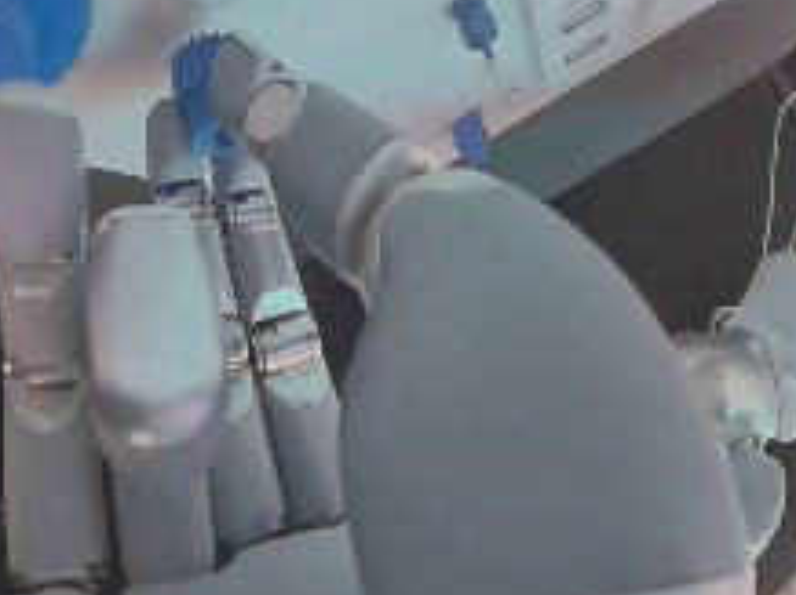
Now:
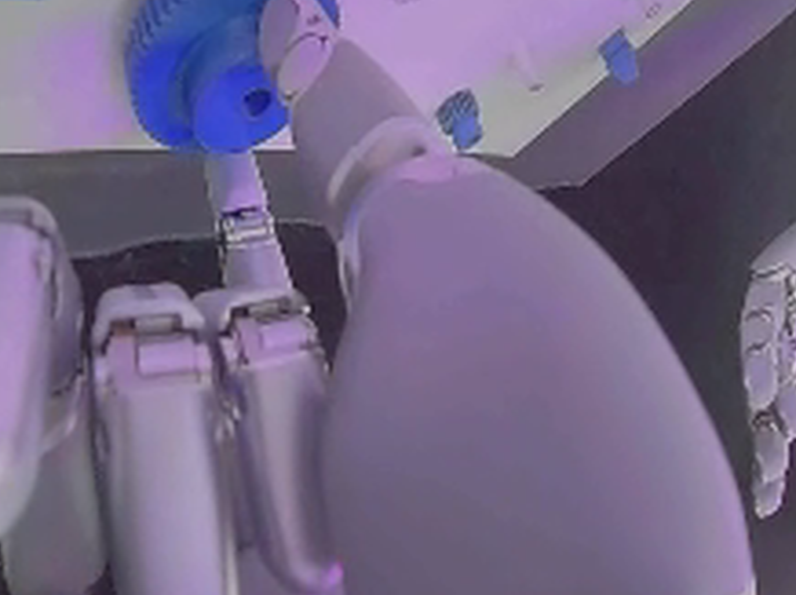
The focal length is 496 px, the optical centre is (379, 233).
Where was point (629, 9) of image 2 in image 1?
[484, 86]
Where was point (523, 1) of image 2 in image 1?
[352, 46]
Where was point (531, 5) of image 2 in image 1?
[362, 53]
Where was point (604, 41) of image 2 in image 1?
[457, 119]
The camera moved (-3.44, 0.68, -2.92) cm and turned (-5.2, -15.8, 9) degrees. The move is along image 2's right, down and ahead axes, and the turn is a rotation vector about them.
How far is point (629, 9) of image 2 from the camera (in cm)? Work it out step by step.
Same point in image 1: (484, 86)
Lens distortion: too large to triangulate
Depth ≈ 25.8 cm
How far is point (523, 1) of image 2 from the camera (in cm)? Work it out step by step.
Same point in image 1: (352, 46)
Lens distortion: too large to triangulate
Depth ≈ 20.4 cm
